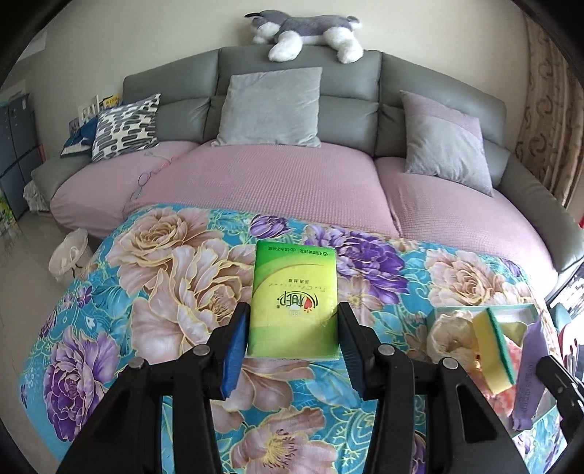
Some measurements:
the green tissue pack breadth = 4 centimeters.
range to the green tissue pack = 11 centimeters.
